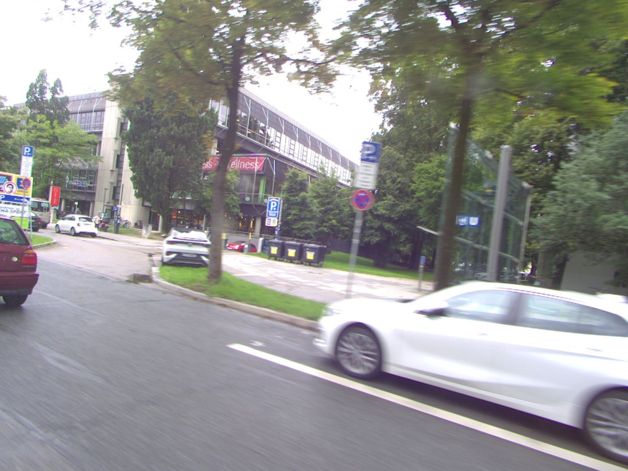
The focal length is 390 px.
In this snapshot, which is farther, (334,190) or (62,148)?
(62,148)

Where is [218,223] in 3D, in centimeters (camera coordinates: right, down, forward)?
(-257, -30, 1032)

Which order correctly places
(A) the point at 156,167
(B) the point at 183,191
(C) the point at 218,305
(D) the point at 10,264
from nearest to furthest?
1. (D) the point at 10,264
2. (C) the point at 218,305
3. (A) the point at 156,167
4. (B) the point at 183,191

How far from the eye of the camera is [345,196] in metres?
37.4

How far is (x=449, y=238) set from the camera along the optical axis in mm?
7261

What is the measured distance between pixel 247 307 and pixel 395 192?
94.2ft

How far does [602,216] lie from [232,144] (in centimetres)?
1374

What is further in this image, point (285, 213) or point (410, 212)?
point (410, 212)

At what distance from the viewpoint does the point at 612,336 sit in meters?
3.85

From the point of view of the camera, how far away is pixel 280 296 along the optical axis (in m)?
9.97

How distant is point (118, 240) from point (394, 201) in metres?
22.7

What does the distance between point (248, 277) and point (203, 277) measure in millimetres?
2950

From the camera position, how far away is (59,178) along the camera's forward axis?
48739 millimetres

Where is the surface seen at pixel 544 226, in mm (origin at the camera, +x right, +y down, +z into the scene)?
(9246, -340, 15688)

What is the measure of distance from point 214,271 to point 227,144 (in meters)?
3.26

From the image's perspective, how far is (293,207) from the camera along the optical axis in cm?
3024

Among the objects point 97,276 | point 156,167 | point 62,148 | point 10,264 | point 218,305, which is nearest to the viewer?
point 10,264

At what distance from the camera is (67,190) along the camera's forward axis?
171 ft

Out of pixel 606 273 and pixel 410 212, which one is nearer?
pixel 606 273

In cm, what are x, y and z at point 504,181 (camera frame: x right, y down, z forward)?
(695, -187, 1431)

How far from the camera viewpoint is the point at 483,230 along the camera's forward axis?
1715cm

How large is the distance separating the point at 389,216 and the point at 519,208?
22543 mm

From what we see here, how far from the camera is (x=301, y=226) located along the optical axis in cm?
2983
